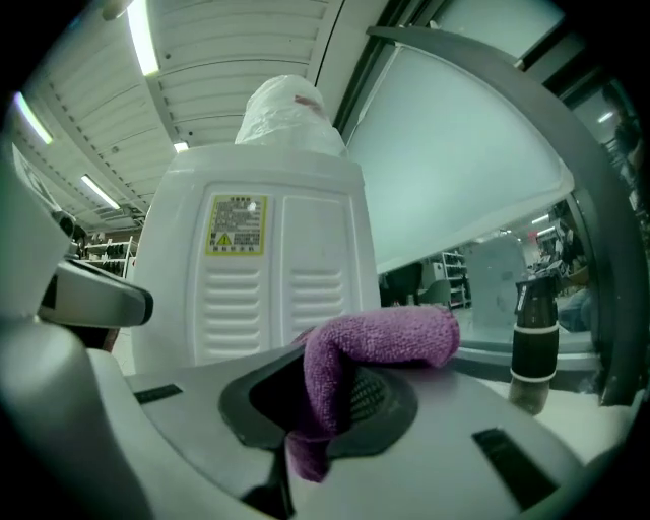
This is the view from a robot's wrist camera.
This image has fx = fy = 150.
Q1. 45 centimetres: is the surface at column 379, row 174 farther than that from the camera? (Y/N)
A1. Y

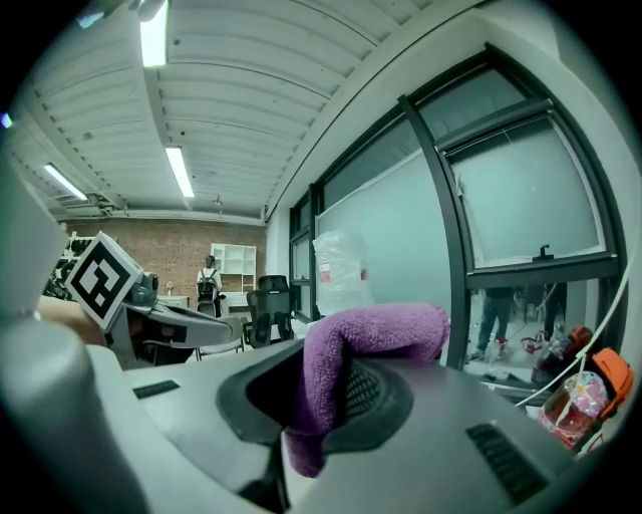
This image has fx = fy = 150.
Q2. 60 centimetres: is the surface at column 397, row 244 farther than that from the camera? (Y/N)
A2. Y

